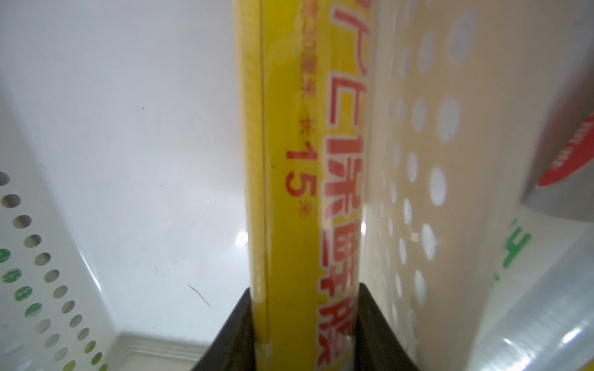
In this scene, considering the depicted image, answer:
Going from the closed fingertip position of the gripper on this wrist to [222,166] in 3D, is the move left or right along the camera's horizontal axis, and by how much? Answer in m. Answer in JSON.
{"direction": "left", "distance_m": 0.049}

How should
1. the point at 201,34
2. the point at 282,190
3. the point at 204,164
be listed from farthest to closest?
1. the point at 204,164
2. the point at 201,34
3. the point at 282,190

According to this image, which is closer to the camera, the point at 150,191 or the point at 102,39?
the point at 102,39

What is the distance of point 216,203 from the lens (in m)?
0.140

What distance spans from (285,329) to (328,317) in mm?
13

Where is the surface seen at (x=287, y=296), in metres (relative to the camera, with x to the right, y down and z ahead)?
(-0.003, 0.031, 0.061)

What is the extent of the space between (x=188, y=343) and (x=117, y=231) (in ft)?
0.368

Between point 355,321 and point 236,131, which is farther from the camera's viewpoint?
point 236,131

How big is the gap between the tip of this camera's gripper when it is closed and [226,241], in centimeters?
7.6

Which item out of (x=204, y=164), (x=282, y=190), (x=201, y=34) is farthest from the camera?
(x=204, y=164)

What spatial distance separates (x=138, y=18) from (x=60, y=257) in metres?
0.180

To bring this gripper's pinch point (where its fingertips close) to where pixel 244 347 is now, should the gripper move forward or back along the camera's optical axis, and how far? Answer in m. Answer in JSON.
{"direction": "back", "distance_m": 0.035}

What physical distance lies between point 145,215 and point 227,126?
9.0 cm

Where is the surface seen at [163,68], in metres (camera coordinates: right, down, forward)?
(-0.076, -0.060, 0.116)

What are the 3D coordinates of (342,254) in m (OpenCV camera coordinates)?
(0.013, 0.020, 0.062)

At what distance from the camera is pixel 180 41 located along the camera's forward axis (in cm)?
11.1

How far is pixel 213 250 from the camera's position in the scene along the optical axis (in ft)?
0.500

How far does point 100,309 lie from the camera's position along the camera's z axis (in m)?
0.186

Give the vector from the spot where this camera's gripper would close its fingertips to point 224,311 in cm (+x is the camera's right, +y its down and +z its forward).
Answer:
(-6.2, 4.9, 7.6)

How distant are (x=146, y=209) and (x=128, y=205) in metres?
0.013

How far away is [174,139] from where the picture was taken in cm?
12.9

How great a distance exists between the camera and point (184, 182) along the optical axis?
13.8 cm

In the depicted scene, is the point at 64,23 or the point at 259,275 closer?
the point at 259,275

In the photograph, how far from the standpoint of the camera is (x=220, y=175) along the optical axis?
0.133 m

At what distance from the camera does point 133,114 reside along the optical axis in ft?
0.414

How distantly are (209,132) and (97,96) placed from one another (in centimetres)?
7.1

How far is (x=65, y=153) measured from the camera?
13.9cm
